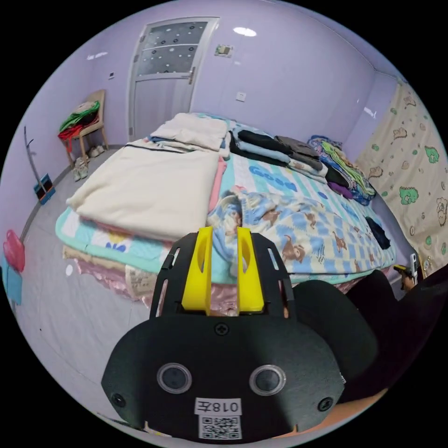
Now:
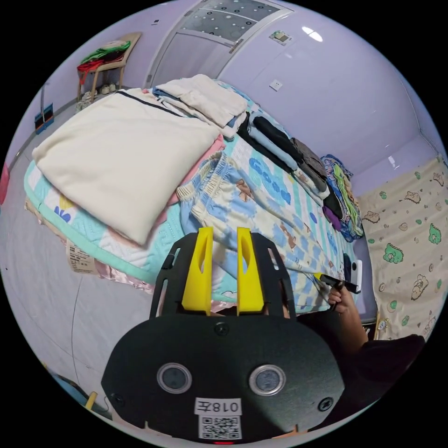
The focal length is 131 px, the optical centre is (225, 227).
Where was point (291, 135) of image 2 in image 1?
[273, 134]
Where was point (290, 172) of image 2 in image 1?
[286, 166]
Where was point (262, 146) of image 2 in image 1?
[253, 154]
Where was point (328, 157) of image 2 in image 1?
[313, 138]
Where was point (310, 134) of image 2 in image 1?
[288, 125]
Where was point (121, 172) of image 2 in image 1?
[168, 197]
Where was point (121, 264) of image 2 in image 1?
hidden
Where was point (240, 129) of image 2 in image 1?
[231, 147]
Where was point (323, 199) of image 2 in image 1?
[325, 177]
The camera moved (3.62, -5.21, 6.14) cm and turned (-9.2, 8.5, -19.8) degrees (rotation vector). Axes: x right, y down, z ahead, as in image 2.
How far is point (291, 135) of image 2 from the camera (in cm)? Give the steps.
In image 1: (273, 134)
Lens distortion: too large to triangulate
Depth: about 132.5 cm
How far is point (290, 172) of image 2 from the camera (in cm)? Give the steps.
In image 1: (286, 166)
Lens distortion: too large to triangulate
Depth: about 70.1 cm
